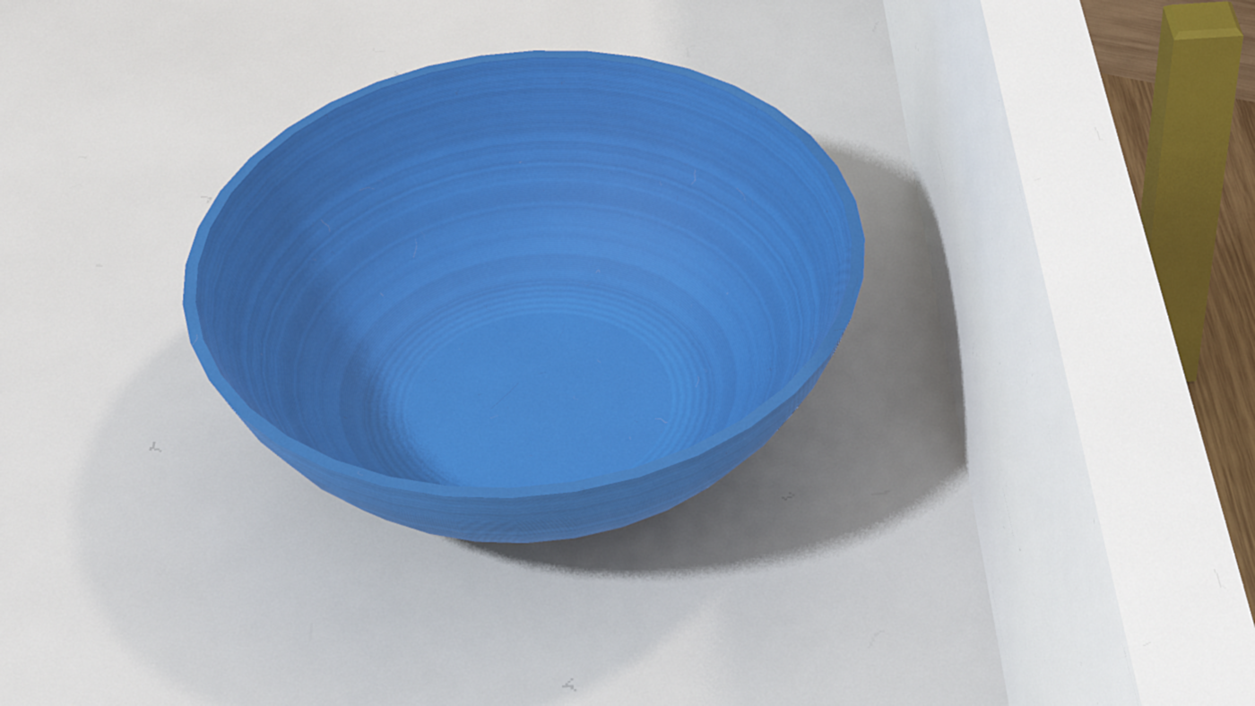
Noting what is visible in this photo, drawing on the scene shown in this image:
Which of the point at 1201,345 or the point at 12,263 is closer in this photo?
the point at 12,263

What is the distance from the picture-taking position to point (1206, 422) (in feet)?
6.157

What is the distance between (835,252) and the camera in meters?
0.581

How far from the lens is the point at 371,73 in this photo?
71.5 cm

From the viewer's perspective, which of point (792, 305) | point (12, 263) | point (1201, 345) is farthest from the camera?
point (1201, 345)

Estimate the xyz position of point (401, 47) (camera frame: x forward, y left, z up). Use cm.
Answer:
(72.4, 6.6, 8.9)

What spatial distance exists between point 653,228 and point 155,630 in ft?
0.531

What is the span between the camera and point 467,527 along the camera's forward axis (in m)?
0.533

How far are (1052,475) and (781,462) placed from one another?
0.145 metres

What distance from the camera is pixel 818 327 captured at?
1.889ft

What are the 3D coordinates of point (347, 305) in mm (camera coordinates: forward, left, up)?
(619, 69, 12)

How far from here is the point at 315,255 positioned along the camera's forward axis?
0.616m

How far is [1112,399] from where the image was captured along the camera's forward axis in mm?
426

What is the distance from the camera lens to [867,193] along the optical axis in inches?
26.14

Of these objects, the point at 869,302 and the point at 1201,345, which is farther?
the point at 1201,345

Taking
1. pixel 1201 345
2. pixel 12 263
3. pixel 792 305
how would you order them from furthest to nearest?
pixel 1201 345 → pixel 12 263 → pixel 792 305

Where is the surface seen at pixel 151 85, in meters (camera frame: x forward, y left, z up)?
(0.717, 0.137, 0.077)

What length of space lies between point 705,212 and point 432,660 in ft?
0.460

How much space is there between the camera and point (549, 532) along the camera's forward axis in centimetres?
53.7

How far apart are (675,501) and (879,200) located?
0.151 m

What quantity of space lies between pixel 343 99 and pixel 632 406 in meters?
0.106

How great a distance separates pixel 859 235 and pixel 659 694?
0.115 metres
